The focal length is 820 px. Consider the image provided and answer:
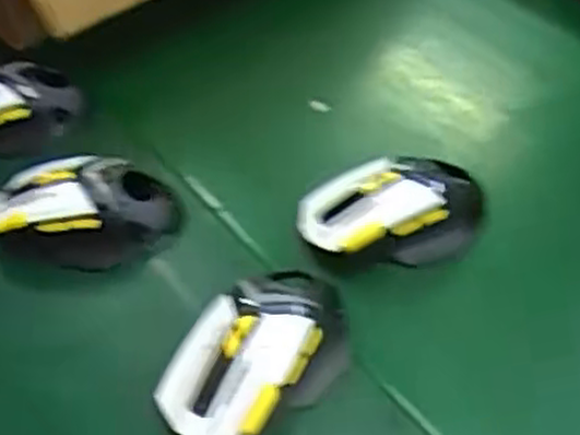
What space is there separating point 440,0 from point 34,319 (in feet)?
1.56

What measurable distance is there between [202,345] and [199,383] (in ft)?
0.06

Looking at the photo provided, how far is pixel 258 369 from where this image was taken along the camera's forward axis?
1.331ft

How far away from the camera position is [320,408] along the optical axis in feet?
1.38

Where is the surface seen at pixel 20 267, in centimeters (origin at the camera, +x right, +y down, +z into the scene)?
(-16.5, 3.0, 50.4)

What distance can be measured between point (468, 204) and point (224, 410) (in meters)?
0.20

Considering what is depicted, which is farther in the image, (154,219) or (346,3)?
(346,3)

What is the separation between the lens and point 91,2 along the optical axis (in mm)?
868

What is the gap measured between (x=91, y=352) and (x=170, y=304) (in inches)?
2.14

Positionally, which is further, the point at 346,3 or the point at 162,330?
the point at 346,3

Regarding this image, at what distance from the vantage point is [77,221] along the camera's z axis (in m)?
0.49

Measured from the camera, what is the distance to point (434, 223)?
1.594 feet

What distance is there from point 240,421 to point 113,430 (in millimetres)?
131

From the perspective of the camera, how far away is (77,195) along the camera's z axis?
49.6 cm

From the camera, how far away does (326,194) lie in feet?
1.67

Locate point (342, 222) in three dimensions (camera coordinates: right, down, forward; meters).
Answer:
(0.031, 0.003, 0.487)

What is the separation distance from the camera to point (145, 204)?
0.51m

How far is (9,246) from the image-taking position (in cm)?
50.3

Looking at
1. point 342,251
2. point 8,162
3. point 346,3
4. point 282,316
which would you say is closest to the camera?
point 282,316

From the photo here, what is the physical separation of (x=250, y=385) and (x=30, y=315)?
0.17 meters

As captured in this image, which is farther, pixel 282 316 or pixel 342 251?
pixel 342 251

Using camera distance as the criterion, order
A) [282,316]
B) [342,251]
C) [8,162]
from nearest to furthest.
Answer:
[282,316], [342,251], [8,162]

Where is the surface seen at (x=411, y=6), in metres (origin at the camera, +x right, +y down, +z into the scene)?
(0.114, -0.199, 0.766)
